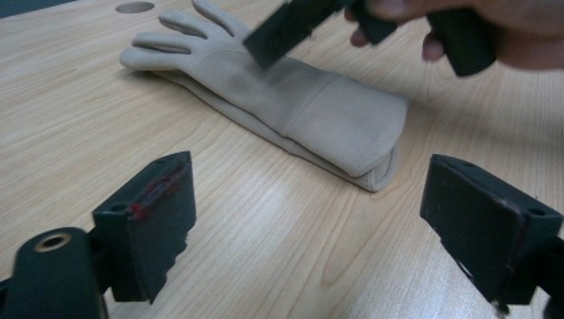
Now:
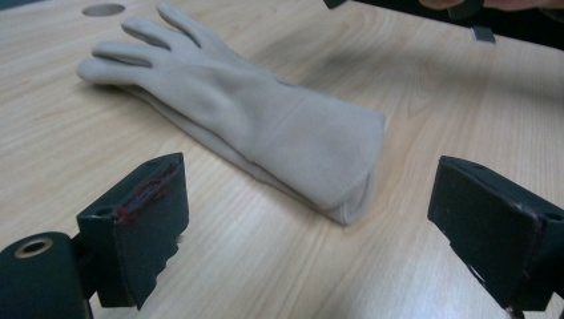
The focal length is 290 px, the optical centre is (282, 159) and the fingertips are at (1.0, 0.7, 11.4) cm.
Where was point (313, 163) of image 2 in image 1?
[342, 136]
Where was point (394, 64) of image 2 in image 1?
[412, 54]
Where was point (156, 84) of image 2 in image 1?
[195, 68]
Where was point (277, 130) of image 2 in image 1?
[308, 108]
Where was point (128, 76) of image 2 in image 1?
[169, 62]
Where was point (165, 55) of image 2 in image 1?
[202, 42]
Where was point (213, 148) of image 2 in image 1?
[247, 126]
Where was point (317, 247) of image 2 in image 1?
[347, 210]
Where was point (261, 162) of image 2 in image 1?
[294, 136]
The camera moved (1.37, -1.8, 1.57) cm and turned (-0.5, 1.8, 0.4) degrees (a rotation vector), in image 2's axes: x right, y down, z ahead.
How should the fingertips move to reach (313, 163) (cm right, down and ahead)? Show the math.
In image 1: (342, 136)
Lens distortion: small
Without the rotation = (342, 136) rotated by (0.5, -1.8, -0.4) degrees = (332, 133)
Disparity in y = 133 - 163 = -30 px
Pixels from centre = 133 - 159 = -26 px
Depth = (focal length · move down - pixels from centre · move ahead) / disparity = (290 · (-1.8) - (-26) · 1.57) / (-30) = (-522 - (-40.82)) / (-30) = -481.18 / (-30) = 16.0 cm
Right of the camera = (x - centre x) · depth / focal length = (313 - 282) · 16.0 / 290 = 1.7 cm
Down from the camera = (y - centre y) · depth / focal length = (163 - 159) · 16.0 / 290 = 0.2 cm
Offset = (right, down, depth) - fingertips = (1.7, 0.2, 16.0) - (1.0, 0.7, 11.4) = (0.7, -0.5, 4.6) cm
Is that point where the fingertips would close? no
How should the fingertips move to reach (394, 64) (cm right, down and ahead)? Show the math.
In image 1: (412, 54)
Lens distortion: small
Without the rotation = (412, 54) rotated by (0.5, -1.8, -0.4) degrees = (401, 52)
Disparity in y = 52 - 64 = -12 px
Pixels from centre = 52 - 159 = -107 px
Depth = (focal length · move down - pixels from centre · move ahead) / disparity = (290 · (-1.8) - (-107) · 1.57) / (-12) = (-522 - (-167.99)) / (-12) = -354.01 / (-12) = 29.5 cm
Right of the camera ≈ 11.5 cm
Down from the camera ≈ -9.8 cm
Offset = (right, down, depth) - fingertips = (11.5, -9.8, 29.5) - (1.0, 0.7, 11.4) = (10.5, -10.5, 18.1) cm
Is that point where the fingertips would close? no
